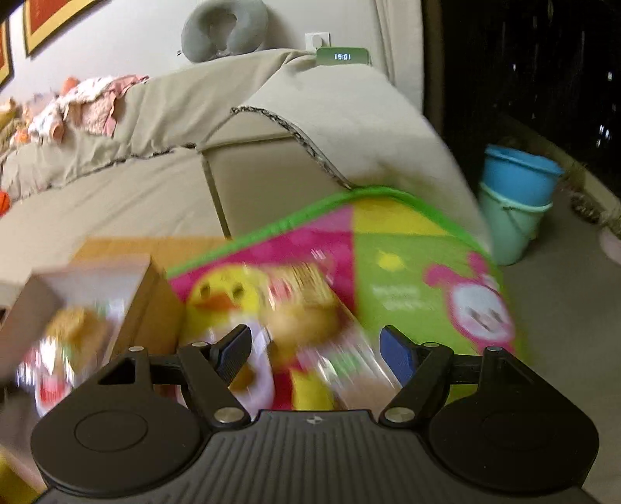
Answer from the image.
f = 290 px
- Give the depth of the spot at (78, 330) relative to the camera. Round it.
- Close to 18 cm.
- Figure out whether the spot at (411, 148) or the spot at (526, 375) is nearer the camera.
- The spot at (526, 375) is the nearer one.
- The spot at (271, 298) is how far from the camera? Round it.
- Estimated at 21 cm.
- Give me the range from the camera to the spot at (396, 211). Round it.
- 29 cm.
